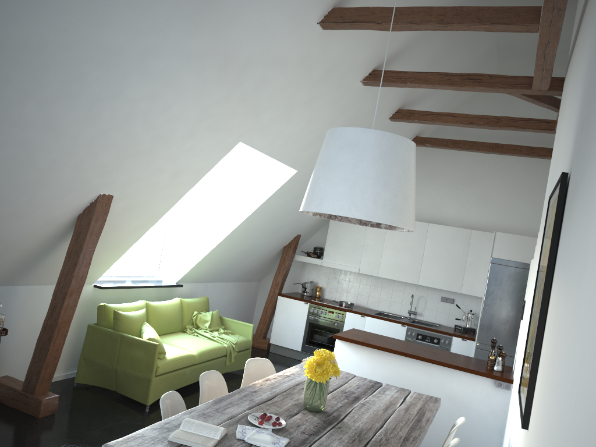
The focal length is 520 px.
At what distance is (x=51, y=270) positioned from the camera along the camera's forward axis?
4630 millimetres

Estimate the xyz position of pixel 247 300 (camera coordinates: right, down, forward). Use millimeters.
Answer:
(-837, 1272, 8577)

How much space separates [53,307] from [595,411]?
413 cm

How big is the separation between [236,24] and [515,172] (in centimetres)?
542

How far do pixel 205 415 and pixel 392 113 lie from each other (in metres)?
4.78

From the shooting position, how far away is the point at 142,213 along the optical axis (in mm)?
4788

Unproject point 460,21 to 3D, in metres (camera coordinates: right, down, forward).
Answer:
(1.15, -1.43, 3.65)

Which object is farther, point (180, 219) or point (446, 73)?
point (180, 219)

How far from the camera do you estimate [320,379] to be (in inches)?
119

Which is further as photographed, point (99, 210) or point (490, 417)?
point (490, 417)

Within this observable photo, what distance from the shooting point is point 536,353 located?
2.34 meters

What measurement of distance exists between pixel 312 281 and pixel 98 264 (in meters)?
4.11

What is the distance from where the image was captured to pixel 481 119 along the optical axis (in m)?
6.08

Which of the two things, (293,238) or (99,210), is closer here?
(99,210)

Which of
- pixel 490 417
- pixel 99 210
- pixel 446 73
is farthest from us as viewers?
pixel 446 73

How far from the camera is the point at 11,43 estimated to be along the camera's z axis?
2.67m

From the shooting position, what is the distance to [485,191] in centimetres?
767

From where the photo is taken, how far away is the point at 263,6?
3577 mm

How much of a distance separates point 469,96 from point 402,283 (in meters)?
3.01

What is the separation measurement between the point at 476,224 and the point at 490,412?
362cm

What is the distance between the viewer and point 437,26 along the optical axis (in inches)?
148

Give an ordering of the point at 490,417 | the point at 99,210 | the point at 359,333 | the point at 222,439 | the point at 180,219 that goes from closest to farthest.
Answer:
1. the point at 222,439
2. the point at 99,210
3. the point at 490,417
4. the point at 359,333
5. the point at 180,219

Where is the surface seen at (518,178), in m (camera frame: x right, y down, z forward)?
(3.22, -0.66, 7.52)
